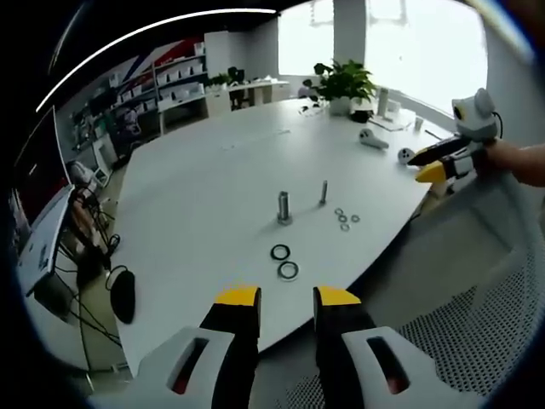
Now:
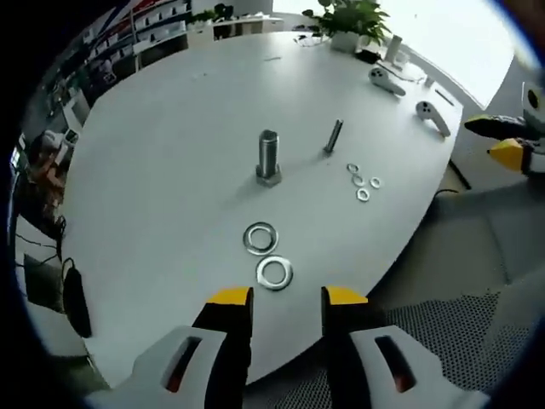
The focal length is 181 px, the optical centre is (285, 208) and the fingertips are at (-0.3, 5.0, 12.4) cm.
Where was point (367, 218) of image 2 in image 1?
[348, 242]
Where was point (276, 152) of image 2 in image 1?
[288, 204]
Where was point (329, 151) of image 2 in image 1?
[322, 202]
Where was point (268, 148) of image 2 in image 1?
[284, 202]
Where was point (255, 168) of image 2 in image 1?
[277, 214]
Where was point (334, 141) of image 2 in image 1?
[324, 195]
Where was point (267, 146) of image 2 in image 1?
[283, 200]
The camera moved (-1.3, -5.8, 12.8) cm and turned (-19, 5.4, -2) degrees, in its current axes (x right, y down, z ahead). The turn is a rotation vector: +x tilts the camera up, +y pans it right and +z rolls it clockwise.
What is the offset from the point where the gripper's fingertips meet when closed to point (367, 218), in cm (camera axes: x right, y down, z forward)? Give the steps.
Same point in image 1: (348, 242)
Lens distortion: small
With the camera's turn undone = (348, 242) rotated by (19, -5.4, 2) degrees = (329, 183)
Parallax in x = 329 - 367 = -38 px
Pixels from centre = 329 - 285 = 44 px
Depth = (focal length · move right - pixels from centre · move ahead) / parallax = (181 · (-1.3) - 44 · 12.8) / (-38) = (-235.3 - 563.2) / (-38) = -798.5 / (-38) = 21.0 cm
Right of the camera ≈ 10.3 cm
Down from the camera ≈ 1.3 cm
Offset = (right, down, depth) - fingertips = (10.3, 1.3, 21.0) - (-0.3, 5.0, 12.4) = (10.6, -3.7, 8.6) cm
Is that point where the fingertips would close? no
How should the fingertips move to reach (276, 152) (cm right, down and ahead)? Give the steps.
Same point in image 1: (288, 204)
Lens distortion: too large to triangulate
Depth ≈ 17.6 cm
Right of the camera ≈ -0.9 cm
Down from the camera ≈ -5.6 cm
Offset = (right, down, depth) - fingertips = (-0.9, -5.6, 17.6) - (-0.3, 5.0, 12.4) = (-0.6, -10.6, 5.2) cm
Is that point where the fingertips would close? no
